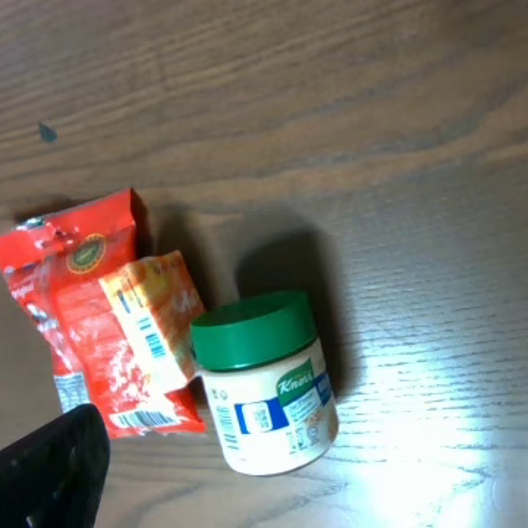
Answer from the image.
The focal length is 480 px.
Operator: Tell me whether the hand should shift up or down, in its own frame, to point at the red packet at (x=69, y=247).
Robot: You'd move down.
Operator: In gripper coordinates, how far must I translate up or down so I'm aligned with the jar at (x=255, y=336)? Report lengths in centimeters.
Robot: Shift 5.8 cm down.
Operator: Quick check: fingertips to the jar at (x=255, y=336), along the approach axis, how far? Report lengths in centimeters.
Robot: 12.3 cm along the approach axis.
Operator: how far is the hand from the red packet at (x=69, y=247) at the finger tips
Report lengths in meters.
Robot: 0.278 m from the fingertips.
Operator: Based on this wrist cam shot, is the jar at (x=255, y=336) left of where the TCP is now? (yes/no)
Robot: Yes
